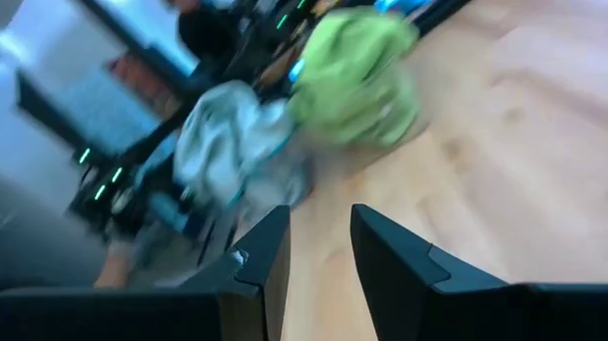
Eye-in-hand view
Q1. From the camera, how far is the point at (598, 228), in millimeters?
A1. Around 217mm

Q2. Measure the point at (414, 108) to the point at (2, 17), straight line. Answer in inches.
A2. Around 122.7in

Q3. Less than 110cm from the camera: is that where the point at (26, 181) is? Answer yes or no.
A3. No

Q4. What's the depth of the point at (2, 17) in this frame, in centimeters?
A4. Around 226.4cm

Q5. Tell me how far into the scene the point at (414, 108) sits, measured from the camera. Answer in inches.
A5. Around 17.1in

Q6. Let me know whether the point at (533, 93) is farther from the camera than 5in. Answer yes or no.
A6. Yes

